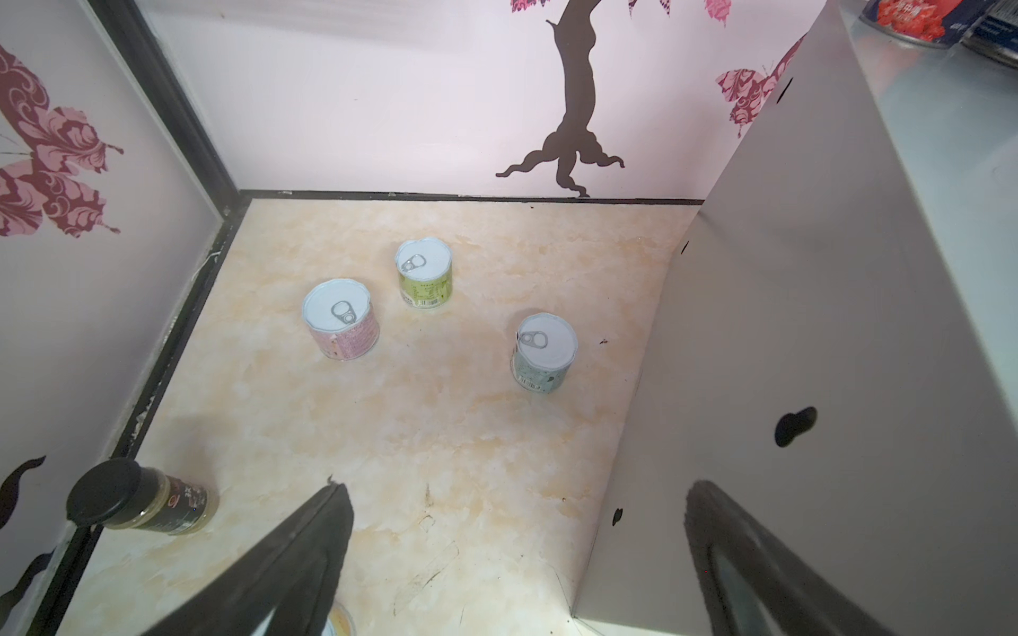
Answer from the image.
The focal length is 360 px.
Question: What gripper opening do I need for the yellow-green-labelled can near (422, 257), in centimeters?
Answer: 6.6 centimeters.

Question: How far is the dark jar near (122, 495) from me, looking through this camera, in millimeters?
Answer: 254 millimeters.

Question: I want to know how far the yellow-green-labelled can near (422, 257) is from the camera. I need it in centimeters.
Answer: 47.8 centimeters.

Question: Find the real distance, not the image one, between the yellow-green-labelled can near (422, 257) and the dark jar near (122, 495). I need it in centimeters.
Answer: 33.1 centimeters.

